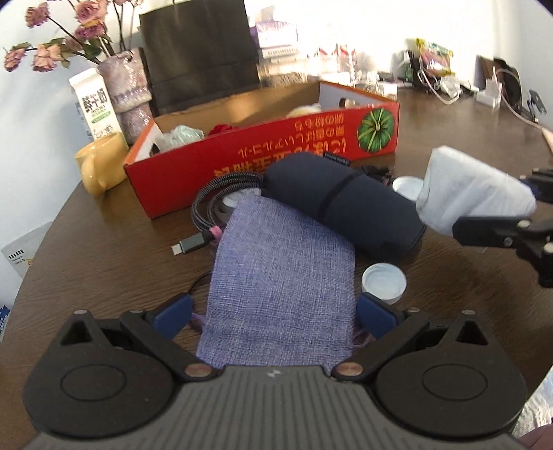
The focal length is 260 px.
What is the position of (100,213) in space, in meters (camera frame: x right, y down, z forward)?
(-0.249, -0.026, 0.307)

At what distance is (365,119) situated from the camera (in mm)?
266

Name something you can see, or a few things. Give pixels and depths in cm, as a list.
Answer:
- dark navy rolled case (346, 201): 18.2 cm
- USB plug (193, 243): 19.1 cm
- white lid (384, 282): 15.6 cm
- lilac woven pouch (283, 273): 15.9 cm
- brown table (104, 249): 24.2 cm
- yellow mug (99, 166): 33.0 cm

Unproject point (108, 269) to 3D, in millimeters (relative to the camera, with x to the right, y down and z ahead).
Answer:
(-166, 38, 217)

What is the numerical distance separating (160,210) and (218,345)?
0.592 feet

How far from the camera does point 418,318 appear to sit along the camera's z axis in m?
0.08

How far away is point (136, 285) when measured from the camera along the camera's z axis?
197mm

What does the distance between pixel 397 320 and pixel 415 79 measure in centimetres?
89.6

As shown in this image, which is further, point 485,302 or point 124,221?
point 124,221

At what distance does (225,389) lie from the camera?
5.1 cm

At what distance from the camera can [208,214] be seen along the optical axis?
227 mm

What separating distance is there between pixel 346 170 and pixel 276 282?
117mm

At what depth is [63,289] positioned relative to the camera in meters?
0.20

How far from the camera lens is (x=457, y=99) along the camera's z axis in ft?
1.82

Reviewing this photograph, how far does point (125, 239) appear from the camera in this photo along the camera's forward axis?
25.0 cm

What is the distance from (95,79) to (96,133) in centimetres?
12.7

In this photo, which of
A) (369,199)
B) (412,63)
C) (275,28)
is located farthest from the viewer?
(412,63)
